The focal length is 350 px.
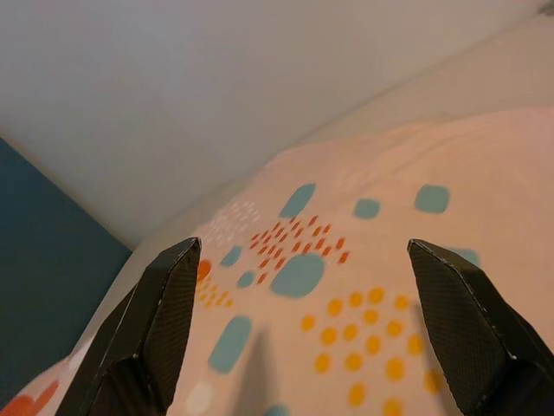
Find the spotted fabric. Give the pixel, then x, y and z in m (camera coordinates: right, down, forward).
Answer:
(303, 277), at (0.015, 0.045, 0.207)

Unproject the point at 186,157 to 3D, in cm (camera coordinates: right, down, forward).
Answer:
(-23.3, -11.5, 87.6)

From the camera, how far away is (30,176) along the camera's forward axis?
0.884 metres

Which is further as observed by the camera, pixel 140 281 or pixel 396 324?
pixel 396 324

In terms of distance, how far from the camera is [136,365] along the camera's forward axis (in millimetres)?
67

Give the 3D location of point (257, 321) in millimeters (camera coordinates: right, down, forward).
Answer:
(-12, 68, 198)

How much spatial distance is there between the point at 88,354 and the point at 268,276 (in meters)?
0.163

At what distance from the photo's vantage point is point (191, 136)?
85.4 cm

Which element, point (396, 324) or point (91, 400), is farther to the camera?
point (396, 324)

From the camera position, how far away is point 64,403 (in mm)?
62

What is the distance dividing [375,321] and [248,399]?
7.1 centimetres

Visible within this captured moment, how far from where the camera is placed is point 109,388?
0.209 ft

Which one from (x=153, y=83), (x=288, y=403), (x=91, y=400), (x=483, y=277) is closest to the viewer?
(x=91, y=400)

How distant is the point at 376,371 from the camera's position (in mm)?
150

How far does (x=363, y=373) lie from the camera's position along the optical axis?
15.1 cm

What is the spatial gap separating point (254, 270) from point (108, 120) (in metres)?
0.764

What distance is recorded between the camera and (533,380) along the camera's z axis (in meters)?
0.067

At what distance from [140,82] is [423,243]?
853 mm
